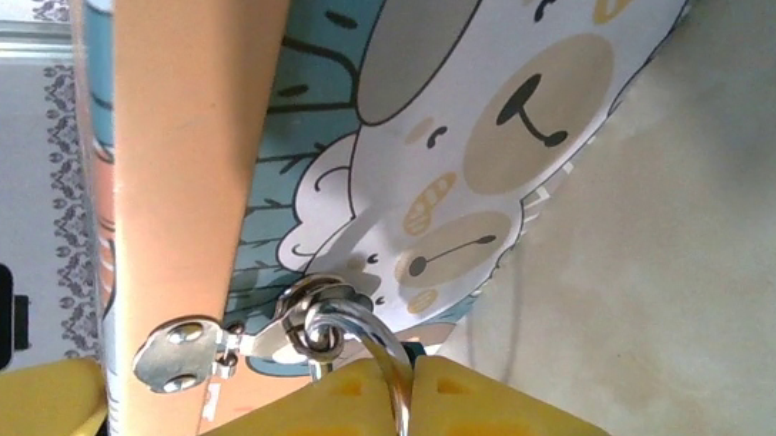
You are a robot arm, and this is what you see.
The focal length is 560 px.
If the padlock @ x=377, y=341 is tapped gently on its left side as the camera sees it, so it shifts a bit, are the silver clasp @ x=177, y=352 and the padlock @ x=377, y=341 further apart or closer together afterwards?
Further apart.
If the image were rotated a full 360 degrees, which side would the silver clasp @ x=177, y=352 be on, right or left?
Left.
